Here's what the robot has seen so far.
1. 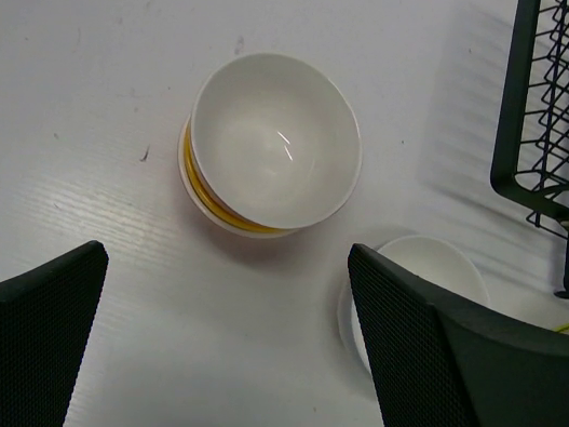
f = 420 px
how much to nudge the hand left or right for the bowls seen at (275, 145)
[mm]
Right: 29 mm
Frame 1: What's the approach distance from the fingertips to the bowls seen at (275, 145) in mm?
~149 mm
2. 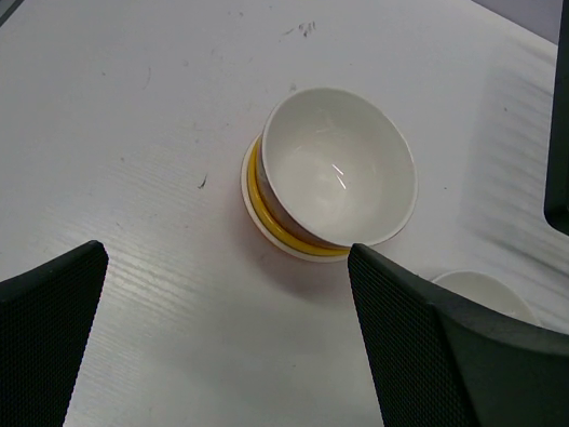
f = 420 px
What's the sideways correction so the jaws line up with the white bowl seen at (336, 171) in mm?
Right: 77 mm
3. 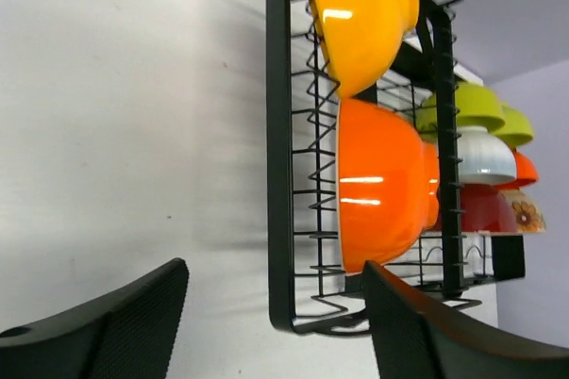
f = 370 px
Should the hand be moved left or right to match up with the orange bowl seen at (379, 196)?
Right
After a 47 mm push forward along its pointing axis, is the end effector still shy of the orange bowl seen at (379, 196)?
Yes
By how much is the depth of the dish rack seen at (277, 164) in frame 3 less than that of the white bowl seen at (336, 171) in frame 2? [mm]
129 mm
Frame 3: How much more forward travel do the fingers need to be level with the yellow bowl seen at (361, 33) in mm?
~135 mm
